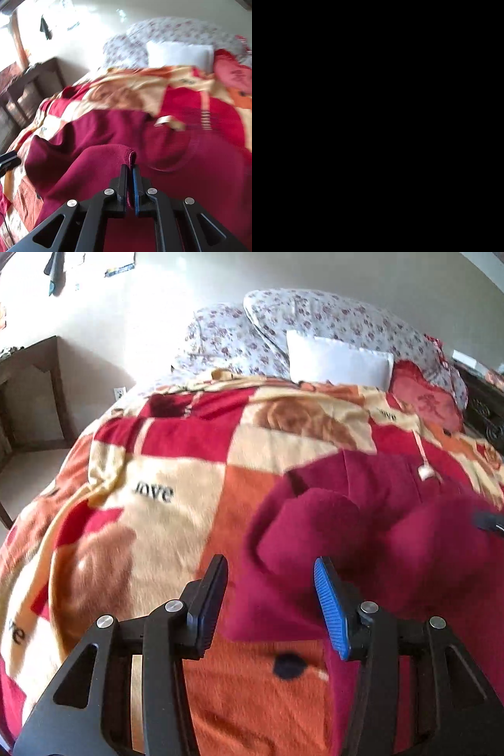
Give the depth of the floral pillows near 312,318 relative to the camera. (in metres)
0.666 m.
How far into the scene is the point at 399,338, counting from the camera? (in metres)
0.670 m.
Could you figure out which of the point at 341,679 and the point at 350,394 is farther away?
The point at 350,394.
Q: distance between the point at 341,679 and the floral pillows near 312,318? (in metres)
0.986 m.
From this vantage point, how far off is the point at 172,591? (in metres)
0.188 m.
What distance is there between the point at 70,516 and the point at 172,591? (in metres)
0.155 m.
Checking: how far is the point at 296,482 from my camera right now? (in metres)
0.241 m.
